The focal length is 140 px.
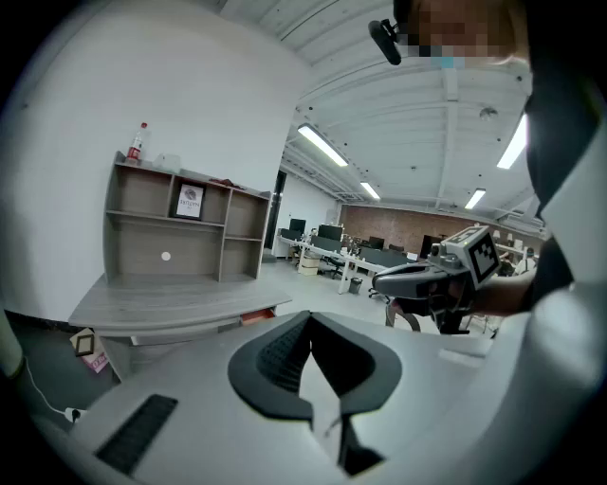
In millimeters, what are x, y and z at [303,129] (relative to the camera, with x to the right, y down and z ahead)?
(-21, -1569, 1674)

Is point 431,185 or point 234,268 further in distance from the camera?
point 431,185

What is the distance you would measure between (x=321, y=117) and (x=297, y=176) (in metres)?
2.671

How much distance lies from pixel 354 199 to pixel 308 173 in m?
2.276

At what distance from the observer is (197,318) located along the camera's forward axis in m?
0.444

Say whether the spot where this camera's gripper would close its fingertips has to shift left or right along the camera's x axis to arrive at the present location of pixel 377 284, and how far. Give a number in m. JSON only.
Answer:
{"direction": "right", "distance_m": 0.099}

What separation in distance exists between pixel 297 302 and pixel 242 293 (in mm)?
1595

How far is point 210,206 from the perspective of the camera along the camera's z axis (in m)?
0.779

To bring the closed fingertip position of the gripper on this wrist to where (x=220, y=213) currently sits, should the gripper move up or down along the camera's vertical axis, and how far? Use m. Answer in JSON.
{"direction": "up", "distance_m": 0.242}

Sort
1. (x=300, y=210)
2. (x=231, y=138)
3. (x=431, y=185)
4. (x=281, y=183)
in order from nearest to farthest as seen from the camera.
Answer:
(x=231, y=138) → (x=431, y=185) → (x=281, y=183) → (x=300, y=210)

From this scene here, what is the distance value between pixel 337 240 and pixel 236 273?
2.383 m

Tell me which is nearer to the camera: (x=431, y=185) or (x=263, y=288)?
(x=263, y=288)

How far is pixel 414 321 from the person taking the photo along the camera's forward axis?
39.22 inches

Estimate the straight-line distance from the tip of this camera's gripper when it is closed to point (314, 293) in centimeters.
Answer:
271.2

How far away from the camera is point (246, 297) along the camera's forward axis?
0.694 metres

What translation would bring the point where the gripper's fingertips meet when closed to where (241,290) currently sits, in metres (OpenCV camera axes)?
(-0.373, 0.217, 0.650)

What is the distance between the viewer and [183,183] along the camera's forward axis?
62.5 cm

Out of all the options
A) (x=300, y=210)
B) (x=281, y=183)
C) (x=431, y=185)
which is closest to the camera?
(x=431, y=185)

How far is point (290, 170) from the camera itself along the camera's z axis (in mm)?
3815

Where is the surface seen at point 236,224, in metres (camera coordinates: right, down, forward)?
(-0.465, -0.129, 0.914)

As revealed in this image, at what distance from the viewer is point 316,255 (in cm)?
375.7

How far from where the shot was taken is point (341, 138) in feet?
7.648

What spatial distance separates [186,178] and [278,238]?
381.1 centimetres

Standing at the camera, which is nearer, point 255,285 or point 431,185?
point 255,285

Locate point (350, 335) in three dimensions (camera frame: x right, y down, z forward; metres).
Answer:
(0.024, 0.050, 0.068)

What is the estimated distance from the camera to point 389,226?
4.890 meters

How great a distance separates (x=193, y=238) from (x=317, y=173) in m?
4.227
